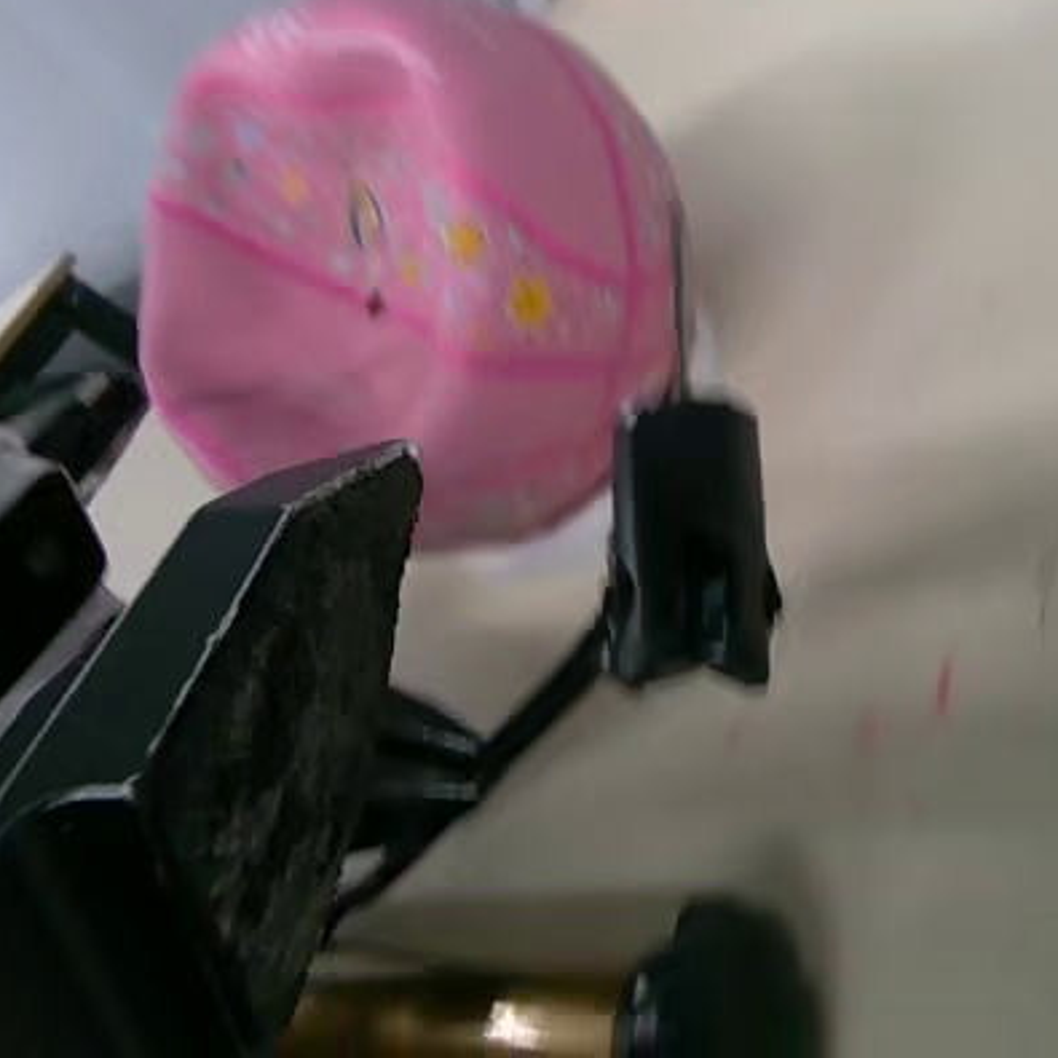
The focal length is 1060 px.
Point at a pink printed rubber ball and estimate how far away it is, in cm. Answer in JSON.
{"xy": [408, 220], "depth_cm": 27.3}
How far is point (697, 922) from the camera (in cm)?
19.3
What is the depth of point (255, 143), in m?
0.292
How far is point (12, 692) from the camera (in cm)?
20.8
